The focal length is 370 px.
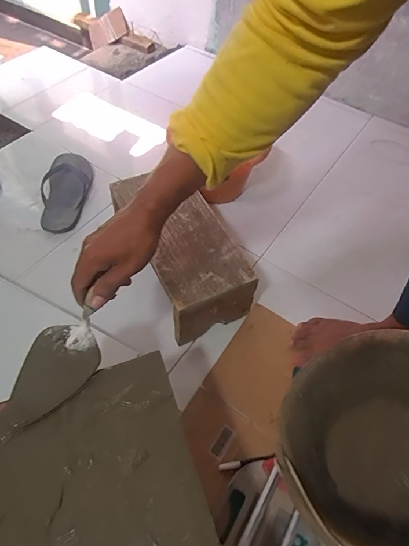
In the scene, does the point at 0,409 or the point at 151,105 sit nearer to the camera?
the point at 0,409

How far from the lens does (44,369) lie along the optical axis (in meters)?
0.471

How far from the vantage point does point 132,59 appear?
158.5 cm

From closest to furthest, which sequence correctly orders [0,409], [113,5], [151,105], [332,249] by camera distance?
1. [0,409]
2. [332,249]
3. [151,105]
4. [113,5]

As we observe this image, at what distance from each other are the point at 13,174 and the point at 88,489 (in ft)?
2.887

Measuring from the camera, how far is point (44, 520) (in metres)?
0.387

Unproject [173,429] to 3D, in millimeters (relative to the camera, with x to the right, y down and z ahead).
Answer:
(-37, 185, 443)

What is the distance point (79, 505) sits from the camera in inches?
15.57

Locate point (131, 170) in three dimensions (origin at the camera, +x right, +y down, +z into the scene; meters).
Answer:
(-0.213, -0.300, 1.096)

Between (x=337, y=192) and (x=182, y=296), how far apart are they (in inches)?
26.36

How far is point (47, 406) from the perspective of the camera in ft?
1.479

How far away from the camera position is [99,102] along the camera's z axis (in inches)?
49.03

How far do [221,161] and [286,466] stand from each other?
335mm

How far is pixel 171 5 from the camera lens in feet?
5.095

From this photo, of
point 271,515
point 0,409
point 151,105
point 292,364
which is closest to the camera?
point 0,409

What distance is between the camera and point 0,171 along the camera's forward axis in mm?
1004

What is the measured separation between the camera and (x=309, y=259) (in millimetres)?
958

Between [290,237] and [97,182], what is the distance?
0.543 metres

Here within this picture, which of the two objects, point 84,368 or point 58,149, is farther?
point 58,149

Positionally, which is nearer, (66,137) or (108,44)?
(66,137)

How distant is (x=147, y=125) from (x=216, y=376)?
0.857 metres

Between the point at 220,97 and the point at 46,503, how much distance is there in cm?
45.1

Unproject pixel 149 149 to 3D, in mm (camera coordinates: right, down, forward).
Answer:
(-164, -371, 1123)
